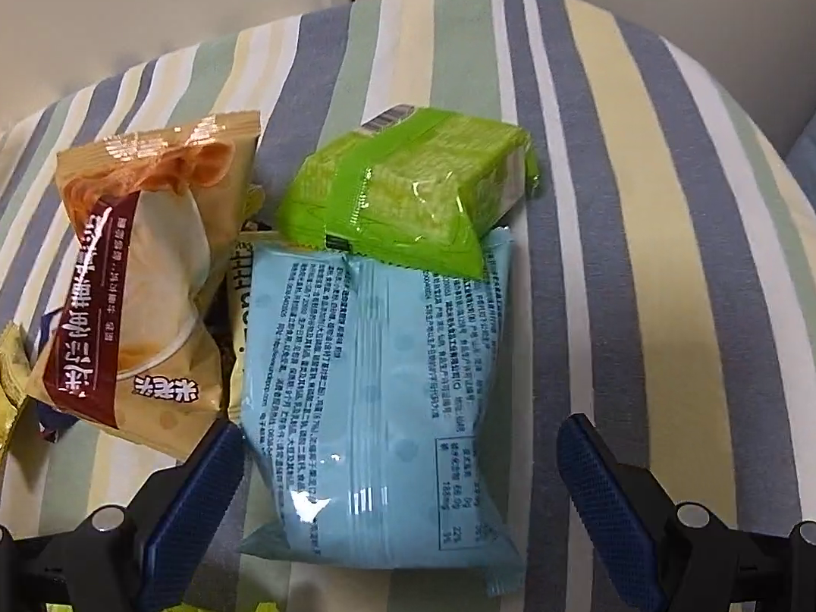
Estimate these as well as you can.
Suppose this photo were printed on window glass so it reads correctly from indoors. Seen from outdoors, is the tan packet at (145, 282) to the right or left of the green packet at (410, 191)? right
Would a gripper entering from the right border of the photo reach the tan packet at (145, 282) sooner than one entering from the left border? no
